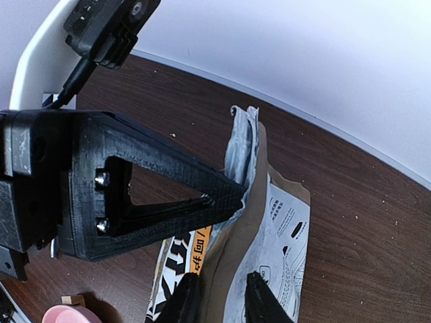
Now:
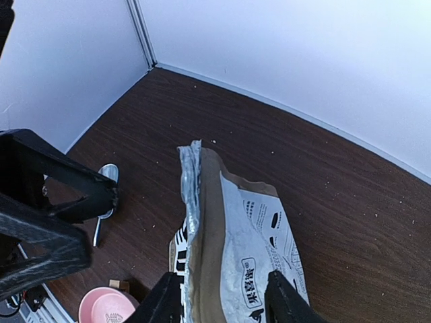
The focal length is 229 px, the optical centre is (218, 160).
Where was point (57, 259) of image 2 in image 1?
on the gripper
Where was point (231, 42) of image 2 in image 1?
[194, 21]
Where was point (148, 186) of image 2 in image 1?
hidden
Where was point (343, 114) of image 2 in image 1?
[321, 102]
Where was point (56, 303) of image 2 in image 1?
[22, 315]
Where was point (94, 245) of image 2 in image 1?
[52, 255]
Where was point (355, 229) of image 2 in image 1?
[333, 233]
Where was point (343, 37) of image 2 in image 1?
[325, 15]
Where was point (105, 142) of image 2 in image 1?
hidden
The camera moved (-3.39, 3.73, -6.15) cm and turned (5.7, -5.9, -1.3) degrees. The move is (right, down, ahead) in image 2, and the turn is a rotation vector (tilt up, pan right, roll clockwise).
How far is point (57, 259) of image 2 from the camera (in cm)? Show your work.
Same point in image 1: it moves with the camera, so can't triangulate
Estimated depth ≈ 6.7 cm
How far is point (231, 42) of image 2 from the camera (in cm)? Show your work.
Same point in image 1: (194, 21)
Lens distortion: too large to triangulate
Estimated depth ≈ 54.3 cm
